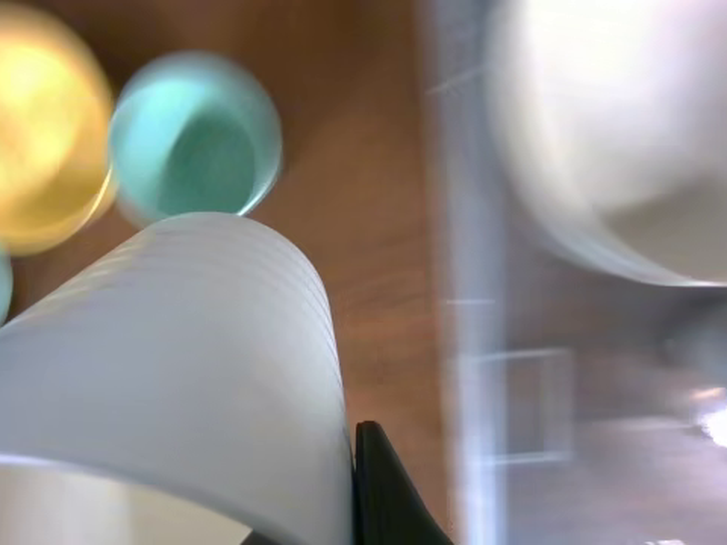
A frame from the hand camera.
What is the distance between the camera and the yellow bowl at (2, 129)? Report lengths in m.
0.302 meters

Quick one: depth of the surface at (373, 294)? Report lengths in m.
0.318 meters

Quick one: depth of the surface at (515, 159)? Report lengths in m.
0.308 meters

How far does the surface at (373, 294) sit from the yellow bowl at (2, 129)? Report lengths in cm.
25.7 centimeters

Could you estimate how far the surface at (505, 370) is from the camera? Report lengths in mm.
324 millimeters

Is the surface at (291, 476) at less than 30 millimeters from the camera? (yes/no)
no

